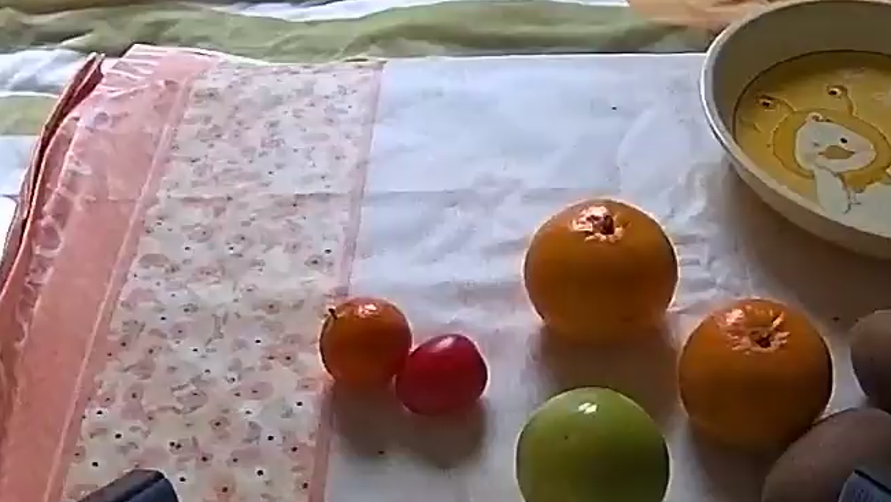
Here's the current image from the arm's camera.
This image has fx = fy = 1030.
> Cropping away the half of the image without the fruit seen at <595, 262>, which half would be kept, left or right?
right
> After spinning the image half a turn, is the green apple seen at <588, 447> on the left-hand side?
yes
